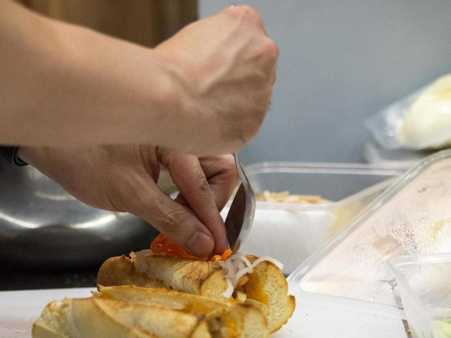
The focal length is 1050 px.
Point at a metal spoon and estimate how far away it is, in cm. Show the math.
Position in the image: (241, 211)
Edge pixels: (235, 252), (237, 153)
Span in the image = √((237 - 235)² + (252 - 153)²) = 99 px
True span ≈ 6.9 cm
Depth = focal length × true span / span in the image = 1050 × 6.9 / 99 = 73.2 cm
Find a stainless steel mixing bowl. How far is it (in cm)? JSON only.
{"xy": [17, 211], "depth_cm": 86.2}
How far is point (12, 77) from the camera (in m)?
0.526
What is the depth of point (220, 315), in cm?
61.5
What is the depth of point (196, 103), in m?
0.576
